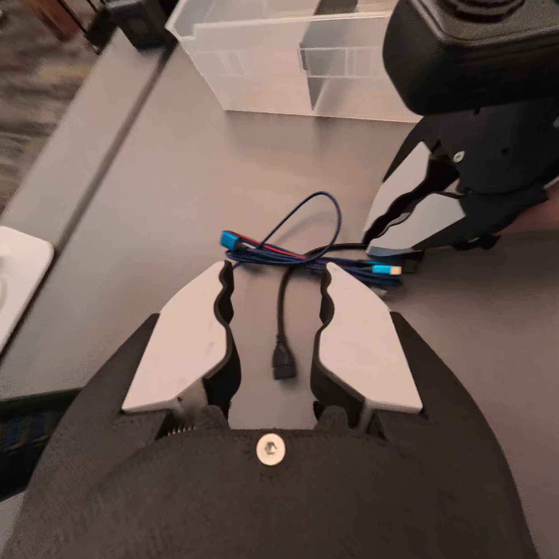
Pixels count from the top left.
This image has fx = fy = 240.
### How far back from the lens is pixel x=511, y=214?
~13.1 centimetres

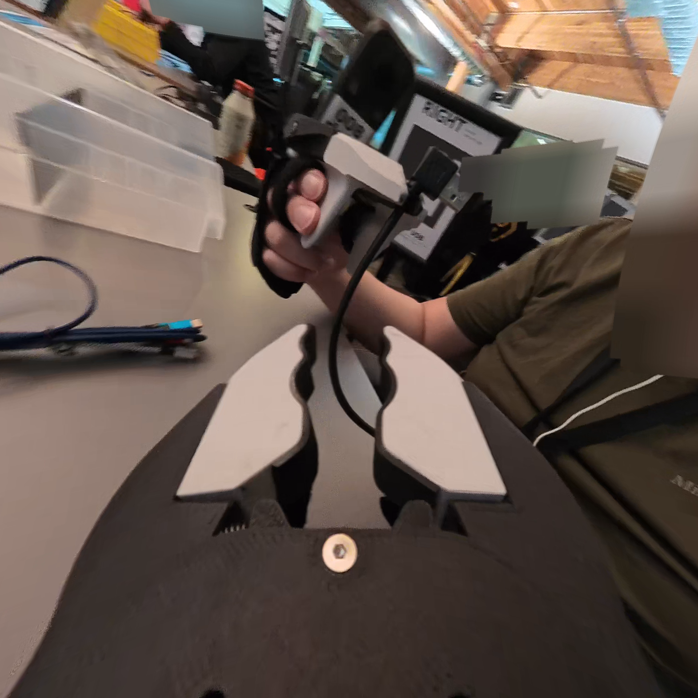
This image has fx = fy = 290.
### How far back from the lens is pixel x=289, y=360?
~10.3 centimetres

